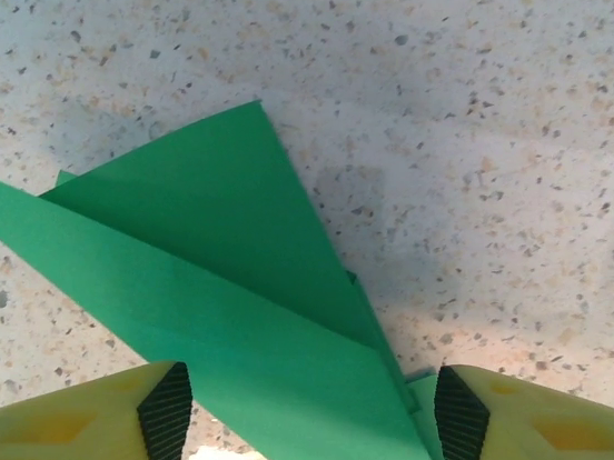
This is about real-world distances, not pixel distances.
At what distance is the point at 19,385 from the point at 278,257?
9.5 centimetres

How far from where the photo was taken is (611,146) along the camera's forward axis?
124 millimetres

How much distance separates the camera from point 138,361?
137mm

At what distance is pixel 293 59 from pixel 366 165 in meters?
0.038

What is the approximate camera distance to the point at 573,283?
12.7 cm

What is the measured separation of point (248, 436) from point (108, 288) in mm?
61

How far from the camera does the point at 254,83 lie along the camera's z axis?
13.0 cm

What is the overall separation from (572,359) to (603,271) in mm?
28

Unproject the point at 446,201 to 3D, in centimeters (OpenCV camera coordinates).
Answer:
(4.1, -0.8, 12.8)

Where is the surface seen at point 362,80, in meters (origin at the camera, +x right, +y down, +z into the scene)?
(0.016, -0.044, 0.127)

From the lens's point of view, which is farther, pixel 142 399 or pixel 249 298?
pixel 249 298

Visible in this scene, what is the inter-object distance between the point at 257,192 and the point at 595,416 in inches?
3.76

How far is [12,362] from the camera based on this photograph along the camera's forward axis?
0.139 meters

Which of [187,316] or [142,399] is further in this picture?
[187,316]

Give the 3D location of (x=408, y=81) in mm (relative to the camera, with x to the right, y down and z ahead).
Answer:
(30, -44, 127)

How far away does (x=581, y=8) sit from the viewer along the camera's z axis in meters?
0.122

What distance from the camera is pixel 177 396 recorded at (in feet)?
0.286

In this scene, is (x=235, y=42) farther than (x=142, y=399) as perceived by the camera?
Yes

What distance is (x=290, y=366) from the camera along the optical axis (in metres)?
0.125

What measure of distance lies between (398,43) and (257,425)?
0.121 meters

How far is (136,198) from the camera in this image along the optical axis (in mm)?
132
